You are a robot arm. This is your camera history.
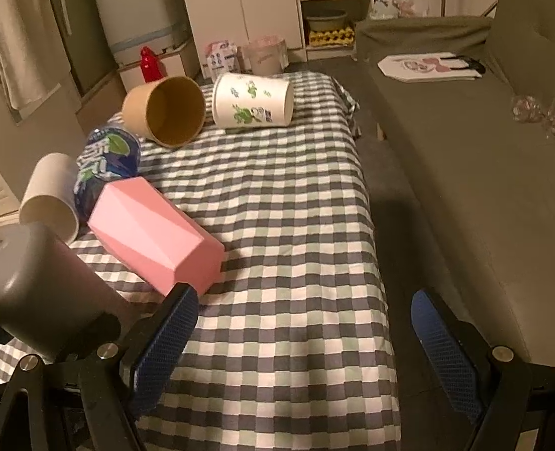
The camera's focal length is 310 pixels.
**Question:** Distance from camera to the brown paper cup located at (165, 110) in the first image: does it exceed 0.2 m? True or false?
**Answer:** true

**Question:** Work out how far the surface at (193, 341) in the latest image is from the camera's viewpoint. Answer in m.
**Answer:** 0.193

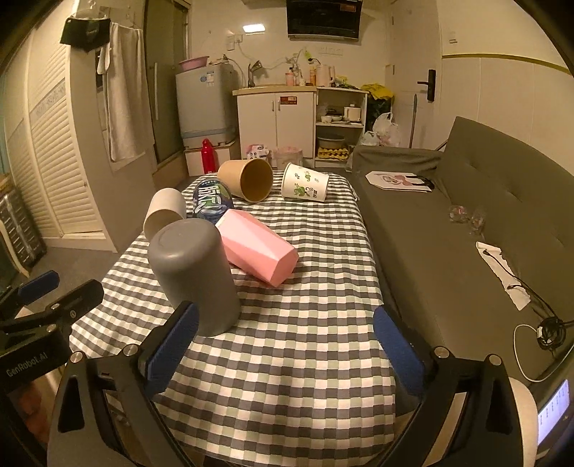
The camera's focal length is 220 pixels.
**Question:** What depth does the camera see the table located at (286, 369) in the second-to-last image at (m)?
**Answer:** 0.169

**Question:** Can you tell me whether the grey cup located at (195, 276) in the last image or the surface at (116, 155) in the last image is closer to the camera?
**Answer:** grey cup located at (195, 276) in the last image

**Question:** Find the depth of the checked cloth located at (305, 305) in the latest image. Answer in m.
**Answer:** 0.233

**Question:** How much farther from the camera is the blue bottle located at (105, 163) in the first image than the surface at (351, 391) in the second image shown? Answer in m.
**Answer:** 0.093

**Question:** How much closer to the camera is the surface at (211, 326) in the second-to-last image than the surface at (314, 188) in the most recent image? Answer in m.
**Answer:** 0.197

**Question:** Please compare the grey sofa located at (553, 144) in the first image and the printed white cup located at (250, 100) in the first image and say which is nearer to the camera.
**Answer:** printed white cup

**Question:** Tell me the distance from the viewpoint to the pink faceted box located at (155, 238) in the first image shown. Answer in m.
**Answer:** 0.189

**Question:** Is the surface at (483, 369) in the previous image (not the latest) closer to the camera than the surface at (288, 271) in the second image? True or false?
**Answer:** true

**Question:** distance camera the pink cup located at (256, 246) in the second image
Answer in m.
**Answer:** 0.239

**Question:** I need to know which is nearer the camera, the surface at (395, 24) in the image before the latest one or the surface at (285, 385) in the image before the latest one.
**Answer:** surface at (285, 385) in the image before the latest one

